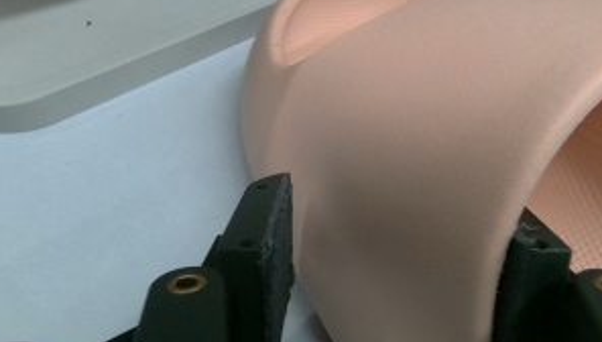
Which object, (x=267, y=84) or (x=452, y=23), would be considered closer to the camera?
(x=452, y=23)

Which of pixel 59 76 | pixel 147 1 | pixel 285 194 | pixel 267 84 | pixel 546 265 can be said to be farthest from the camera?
pixel 147 1

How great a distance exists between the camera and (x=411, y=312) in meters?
0.076

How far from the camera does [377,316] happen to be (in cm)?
8.2

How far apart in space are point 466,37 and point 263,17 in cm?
12.9

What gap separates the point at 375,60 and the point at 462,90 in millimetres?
27

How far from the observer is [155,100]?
17.3 cm

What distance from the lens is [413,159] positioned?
0.244 ft

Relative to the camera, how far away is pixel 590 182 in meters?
0.126

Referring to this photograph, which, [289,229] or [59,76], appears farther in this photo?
[59,76]

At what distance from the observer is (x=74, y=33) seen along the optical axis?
183 mm

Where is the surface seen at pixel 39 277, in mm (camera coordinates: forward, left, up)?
(125, 71, -29)

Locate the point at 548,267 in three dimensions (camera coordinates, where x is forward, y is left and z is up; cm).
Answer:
(6.4, -3.8, -1.5)

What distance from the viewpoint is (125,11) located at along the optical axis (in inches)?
7.69

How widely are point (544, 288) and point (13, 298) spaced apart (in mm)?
127

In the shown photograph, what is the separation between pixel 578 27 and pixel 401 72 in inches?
1.38

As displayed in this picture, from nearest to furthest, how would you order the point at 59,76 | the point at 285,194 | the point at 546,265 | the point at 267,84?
1. the point at 546,265
2. the point at 285,194
3. the point at 267,84
4. the point at 59,76

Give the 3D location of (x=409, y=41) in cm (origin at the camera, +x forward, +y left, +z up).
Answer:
(9.9, -2.5, 2.9)

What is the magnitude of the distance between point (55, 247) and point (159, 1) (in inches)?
4.78

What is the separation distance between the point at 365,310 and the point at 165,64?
0.443 ft

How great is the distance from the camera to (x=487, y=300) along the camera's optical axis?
6.6 cm

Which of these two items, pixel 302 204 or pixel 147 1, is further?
pixel 147 1

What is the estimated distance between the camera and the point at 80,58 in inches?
6.85
